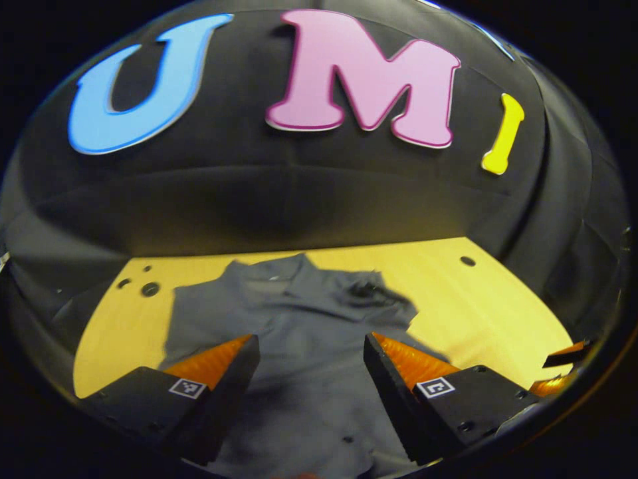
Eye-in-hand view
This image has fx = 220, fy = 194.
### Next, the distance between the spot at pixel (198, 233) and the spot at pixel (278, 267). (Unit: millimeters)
201 millimeters

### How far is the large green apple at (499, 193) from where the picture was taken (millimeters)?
I don't see a large green apple.

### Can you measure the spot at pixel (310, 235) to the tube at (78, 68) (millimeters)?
There isn't a tube in this view.

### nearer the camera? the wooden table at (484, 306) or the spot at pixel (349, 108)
the spot at pixel (349, 108)

